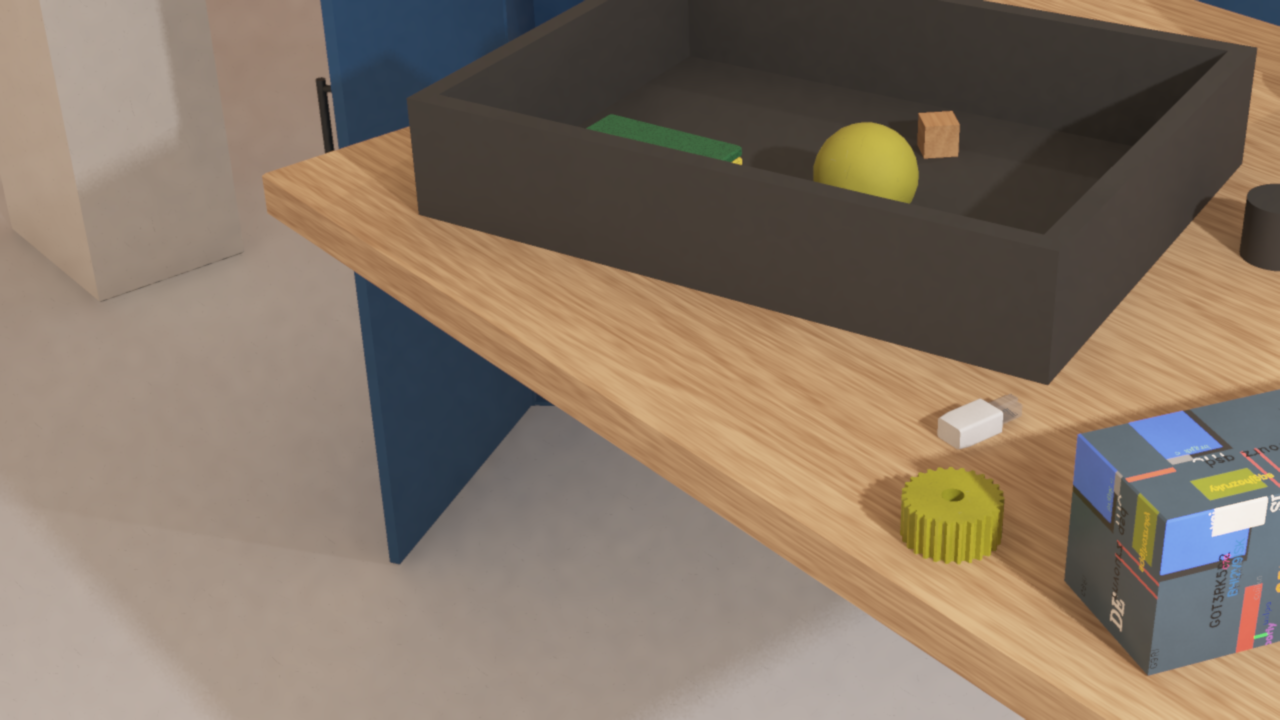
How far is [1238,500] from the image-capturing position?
748 millimetres

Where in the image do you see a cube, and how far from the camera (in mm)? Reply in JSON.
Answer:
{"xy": [938, 134], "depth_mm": 1193}

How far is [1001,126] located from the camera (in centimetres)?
123.8

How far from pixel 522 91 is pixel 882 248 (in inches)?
12.13

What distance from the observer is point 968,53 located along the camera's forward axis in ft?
4.064

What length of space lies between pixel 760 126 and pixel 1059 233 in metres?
0.340

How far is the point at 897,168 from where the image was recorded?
1087 millimetres

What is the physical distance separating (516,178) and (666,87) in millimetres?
239

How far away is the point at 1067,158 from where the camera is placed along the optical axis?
119.3cm

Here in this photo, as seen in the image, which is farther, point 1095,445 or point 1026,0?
point 1026,0

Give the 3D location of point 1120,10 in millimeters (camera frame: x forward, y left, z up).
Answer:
(1416, -349, 254)

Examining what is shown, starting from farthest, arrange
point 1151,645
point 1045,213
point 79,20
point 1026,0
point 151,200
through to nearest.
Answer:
point 151,200 > point 79,20 > point 1026,0 > point 1045,213 > point 1151,645

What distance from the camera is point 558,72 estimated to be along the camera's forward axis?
1.228 metres

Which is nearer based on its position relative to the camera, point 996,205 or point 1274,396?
point 1274,396

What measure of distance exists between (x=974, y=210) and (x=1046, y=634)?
391 mm

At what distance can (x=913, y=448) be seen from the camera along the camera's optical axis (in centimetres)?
92.5

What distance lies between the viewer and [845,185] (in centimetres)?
109.0

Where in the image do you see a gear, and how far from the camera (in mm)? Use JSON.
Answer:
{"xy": [952, 515], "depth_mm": 840}

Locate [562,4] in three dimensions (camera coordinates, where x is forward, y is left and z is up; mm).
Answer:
(2598, 103, 474)
